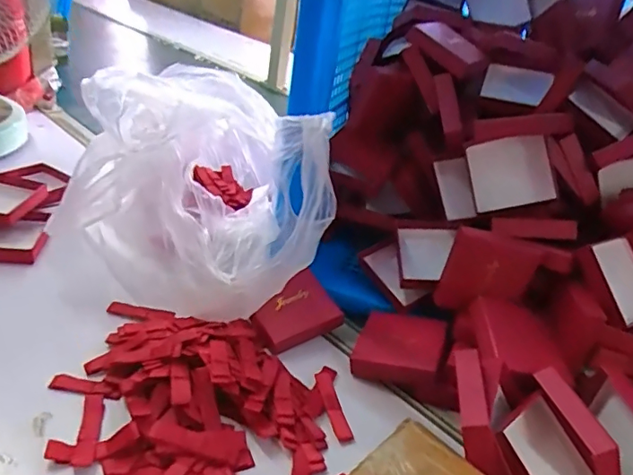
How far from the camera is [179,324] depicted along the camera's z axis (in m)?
0.55

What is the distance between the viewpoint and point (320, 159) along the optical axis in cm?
45.6

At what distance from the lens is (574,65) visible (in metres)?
0.66

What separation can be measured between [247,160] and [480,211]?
0.36m

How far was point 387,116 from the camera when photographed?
0.68 meters

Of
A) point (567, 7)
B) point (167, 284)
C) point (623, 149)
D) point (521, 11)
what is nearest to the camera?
point (167, 284)

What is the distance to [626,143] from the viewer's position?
0.62 metres

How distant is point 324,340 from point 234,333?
0.342 ft

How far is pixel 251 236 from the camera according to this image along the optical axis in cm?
53.5

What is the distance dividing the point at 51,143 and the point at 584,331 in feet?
3.08

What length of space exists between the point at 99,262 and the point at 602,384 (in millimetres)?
554

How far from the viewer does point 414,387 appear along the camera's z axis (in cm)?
52.7

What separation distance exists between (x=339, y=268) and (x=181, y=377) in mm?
283

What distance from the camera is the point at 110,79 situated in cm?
51.2

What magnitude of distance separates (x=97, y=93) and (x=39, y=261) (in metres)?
0.23

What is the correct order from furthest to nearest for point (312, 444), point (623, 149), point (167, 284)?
point (623, 149) > point (167, 284) > point (312, 444)

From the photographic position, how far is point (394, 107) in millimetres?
674

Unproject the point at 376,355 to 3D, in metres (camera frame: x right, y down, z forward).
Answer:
(0.062, 0.122, 0.539)

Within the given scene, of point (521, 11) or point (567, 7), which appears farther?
point (521, 11)

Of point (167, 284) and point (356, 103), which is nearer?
point (167, 284)

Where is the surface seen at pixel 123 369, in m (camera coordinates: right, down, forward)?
(-0.180, 0.123, 0.484)

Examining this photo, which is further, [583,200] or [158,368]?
[583,200]

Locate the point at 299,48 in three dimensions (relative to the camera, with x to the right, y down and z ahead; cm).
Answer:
(-1.7, -18.6, 51.1)
